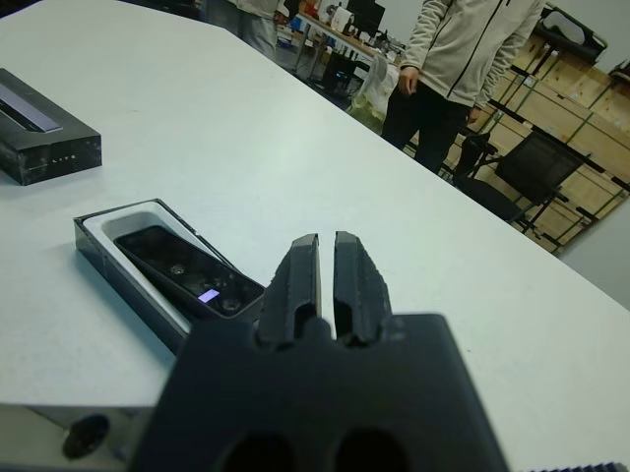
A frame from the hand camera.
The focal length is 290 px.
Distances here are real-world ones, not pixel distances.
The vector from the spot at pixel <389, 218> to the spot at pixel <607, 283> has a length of 221.6cm.
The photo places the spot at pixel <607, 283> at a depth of 178.4cm.
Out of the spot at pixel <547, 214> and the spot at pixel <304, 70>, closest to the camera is the spot at pixel <547, 214>.
